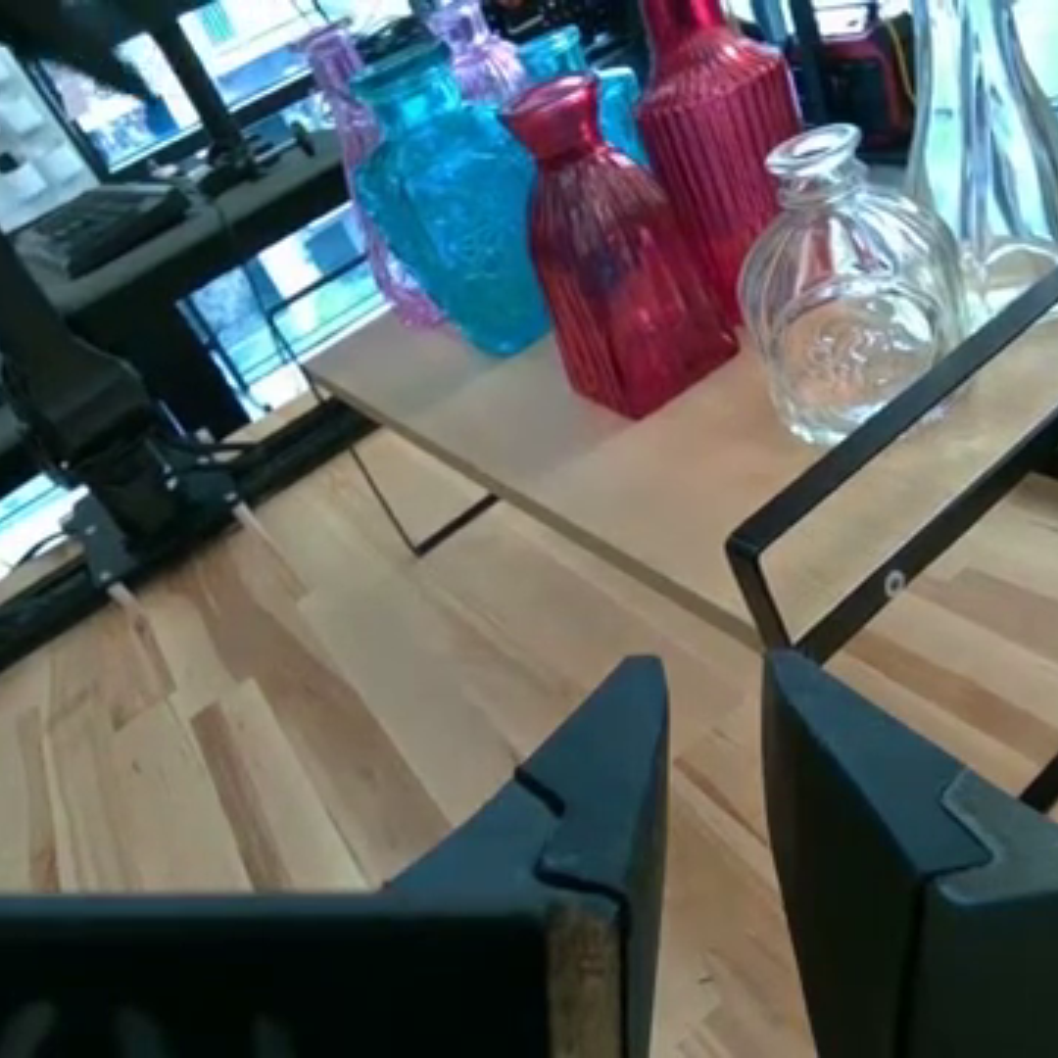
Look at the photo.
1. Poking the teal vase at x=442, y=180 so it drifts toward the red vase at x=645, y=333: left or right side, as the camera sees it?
left
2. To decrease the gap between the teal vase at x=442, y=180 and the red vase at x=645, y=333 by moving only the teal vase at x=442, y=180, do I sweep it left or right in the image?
right
